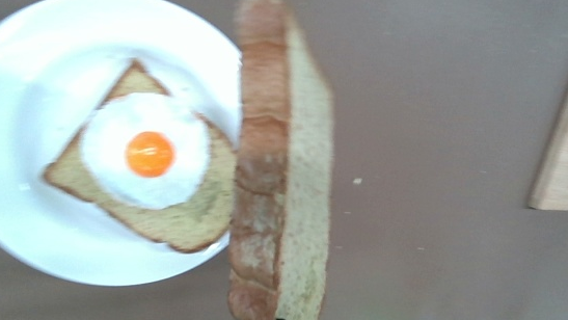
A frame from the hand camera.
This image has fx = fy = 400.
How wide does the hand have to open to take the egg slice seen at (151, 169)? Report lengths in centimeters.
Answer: About 9.2 centimeters
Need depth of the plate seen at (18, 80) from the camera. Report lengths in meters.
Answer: About 0.269 meters
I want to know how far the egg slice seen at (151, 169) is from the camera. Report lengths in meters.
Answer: About 0.309 meters
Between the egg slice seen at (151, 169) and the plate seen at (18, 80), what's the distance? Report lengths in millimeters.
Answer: About 104 millimeters
